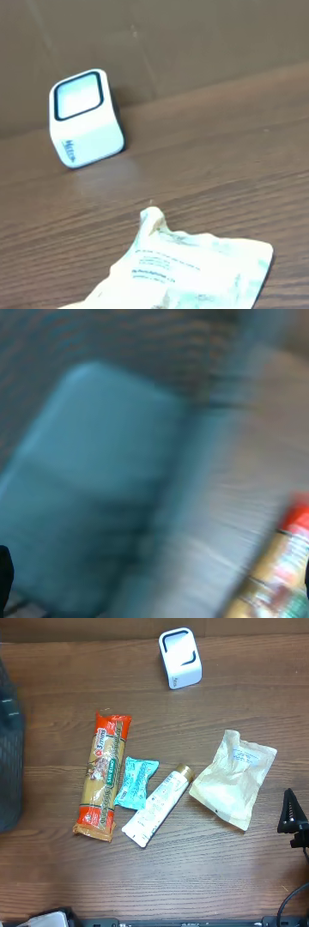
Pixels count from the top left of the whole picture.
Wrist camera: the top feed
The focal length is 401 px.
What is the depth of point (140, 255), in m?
0.313
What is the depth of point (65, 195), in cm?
49.2
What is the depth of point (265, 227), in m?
0.341
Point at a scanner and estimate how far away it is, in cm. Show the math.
Location: (85, 117)
Opposite edges: (49, 130), (115, 108)
Span in the image = √((115 - 49)² + (130 - 108)²) = 70 px
Actual span ≈ 9.3 cm
Distance = focal length · actual span / span in the image = 401 · 9.3 / 70 = 53.3 cm
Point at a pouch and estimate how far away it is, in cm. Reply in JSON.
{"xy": [180, 271], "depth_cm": 29.2}
